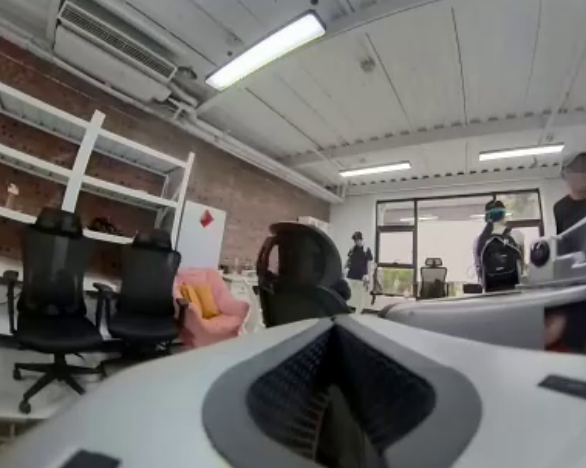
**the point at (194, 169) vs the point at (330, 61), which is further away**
point at (194, 169)

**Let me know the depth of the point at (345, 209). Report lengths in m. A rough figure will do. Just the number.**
4.1

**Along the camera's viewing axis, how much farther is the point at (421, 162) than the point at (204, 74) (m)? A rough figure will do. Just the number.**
1.2

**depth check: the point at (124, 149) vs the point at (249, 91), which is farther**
point at (249, 91)

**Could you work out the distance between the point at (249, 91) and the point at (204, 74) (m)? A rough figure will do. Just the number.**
0.5

